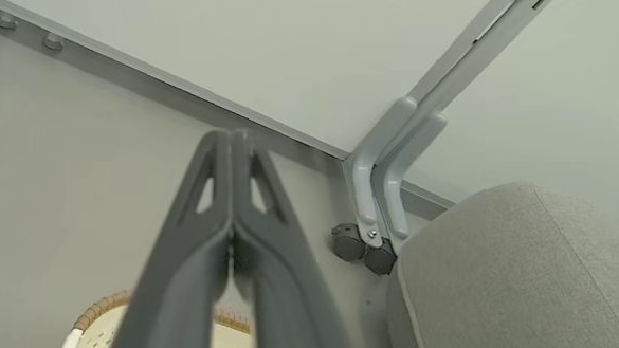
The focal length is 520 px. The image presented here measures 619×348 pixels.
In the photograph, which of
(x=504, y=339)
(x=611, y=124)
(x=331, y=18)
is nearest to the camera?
(x=504, y=339)

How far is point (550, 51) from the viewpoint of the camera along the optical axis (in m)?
0.900

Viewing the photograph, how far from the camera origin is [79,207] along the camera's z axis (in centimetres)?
65.8

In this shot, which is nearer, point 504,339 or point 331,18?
point 504,339

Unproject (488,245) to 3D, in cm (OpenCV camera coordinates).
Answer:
(20.9, 8.3, 67.3)

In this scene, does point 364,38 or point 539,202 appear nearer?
point 539,202

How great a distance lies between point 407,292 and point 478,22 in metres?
0.433

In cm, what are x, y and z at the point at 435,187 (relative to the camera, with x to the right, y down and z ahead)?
(24.3, 2.4, 108.4)

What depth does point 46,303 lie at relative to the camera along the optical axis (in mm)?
555

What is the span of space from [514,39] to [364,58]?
237 millimetres

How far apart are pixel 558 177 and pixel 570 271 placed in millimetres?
540

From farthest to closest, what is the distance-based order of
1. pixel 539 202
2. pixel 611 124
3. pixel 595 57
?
pixel 611 124
pixel 595 57
pixel 539 202

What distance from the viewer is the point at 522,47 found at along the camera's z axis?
88.8 cm

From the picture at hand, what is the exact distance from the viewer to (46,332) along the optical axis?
53.5cm

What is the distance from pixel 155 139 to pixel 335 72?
32.3cm

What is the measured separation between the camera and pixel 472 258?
0.683m

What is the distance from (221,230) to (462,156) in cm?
100.1

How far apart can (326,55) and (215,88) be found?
0.638 ft

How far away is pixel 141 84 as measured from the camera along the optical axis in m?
0.908

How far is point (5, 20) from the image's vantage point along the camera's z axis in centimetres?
77.6

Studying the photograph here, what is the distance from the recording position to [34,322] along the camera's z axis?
53.5 centimetres

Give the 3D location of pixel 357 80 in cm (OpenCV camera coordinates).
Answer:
(8.1, -15.9, 89.9)

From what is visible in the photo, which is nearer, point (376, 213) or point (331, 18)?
point (331, 18)
